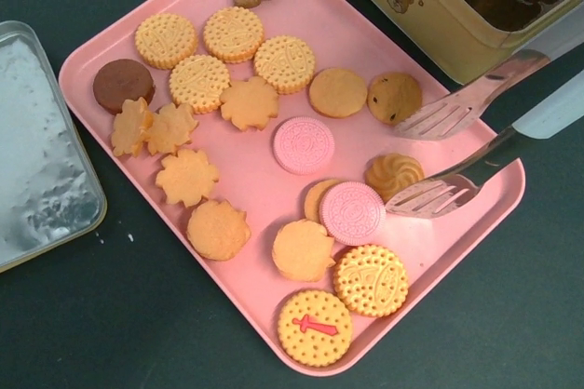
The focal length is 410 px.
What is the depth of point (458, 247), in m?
0.273
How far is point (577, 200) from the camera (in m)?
0.287
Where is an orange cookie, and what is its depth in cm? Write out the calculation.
Location: (219, 230)
Edge pixels: (191, 214), (243, 246)
Apparent span = sqrt((243 - 191)^2 + (246 - 214)^2) = 61 px
Physical span: about 4.1 cm
Depth = focal length * physical span / apparent span = 410 * 4.1 / 61 = 27.6 cm
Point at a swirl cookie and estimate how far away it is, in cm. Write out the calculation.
Location: (394, 171)
Edge pixels: (370, 186), (413, 159)
Apparent span = sqrt((413 - 370)^2 + (186 - 159)^2) = 51 px
Physical span: about 3.5 cm
Depth = focal length * physical span / apparent span = 410 * 3.5 / 51 = 28.1 cm
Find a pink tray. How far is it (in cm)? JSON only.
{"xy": [265, 191], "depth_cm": 28.9}
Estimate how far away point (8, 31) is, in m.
0.318
